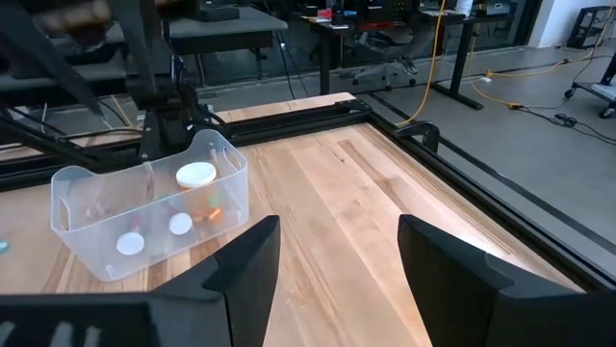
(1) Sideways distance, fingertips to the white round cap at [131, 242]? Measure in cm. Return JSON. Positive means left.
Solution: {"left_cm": 19.6}
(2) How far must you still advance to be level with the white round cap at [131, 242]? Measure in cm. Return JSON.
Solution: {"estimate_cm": 17.1}
